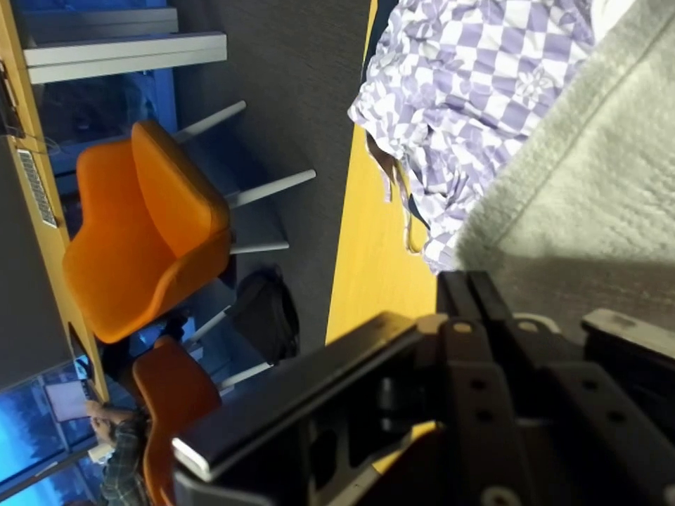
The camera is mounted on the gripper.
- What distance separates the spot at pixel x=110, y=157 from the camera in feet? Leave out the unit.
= 6.5
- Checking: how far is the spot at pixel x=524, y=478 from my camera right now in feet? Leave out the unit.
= 0.2
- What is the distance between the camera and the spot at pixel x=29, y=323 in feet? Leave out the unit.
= 8.8
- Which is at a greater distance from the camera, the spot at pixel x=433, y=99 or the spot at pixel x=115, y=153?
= spot at pixel x=115, y=153
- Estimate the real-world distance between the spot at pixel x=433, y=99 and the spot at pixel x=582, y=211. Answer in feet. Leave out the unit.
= 0.7
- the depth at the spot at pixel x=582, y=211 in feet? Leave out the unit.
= 0.5
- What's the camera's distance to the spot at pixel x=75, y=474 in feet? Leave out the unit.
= 10.8
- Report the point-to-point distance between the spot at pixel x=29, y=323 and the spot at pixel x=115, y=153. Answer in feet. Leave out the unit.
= 4.0
